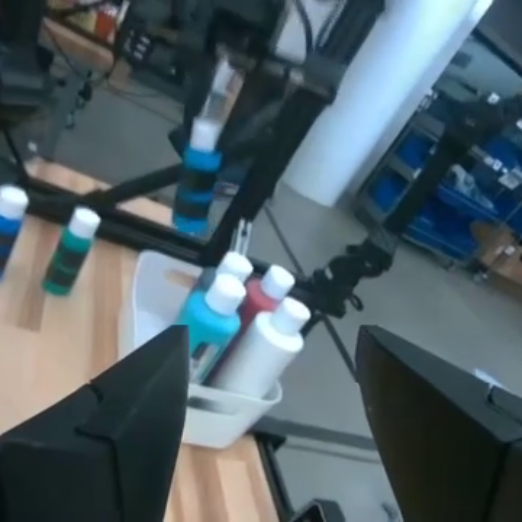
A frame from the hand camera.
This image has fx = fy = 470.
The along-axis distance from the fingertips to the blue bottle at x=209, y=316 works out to 0.24 meters.
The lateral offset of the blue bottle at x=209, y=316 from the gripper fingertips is 0.03 meters left.
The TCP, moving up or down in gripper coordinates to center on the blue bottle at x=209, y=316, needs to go 0.11 meters down.
